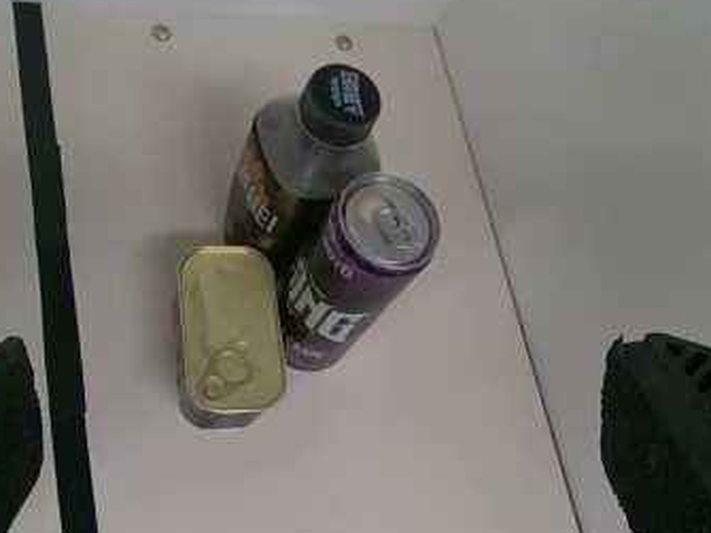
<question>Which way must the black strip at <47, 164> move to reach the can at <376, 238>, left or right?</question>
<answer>right</answer>
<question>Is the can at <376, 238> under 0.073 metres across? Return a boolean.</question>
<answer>True</answer>
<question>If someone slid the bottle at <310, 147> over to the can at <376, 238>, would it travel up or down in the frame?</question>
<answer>down</answer>
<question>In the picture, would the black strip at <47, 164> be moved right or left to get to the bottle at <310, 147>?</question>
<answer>right</answer>
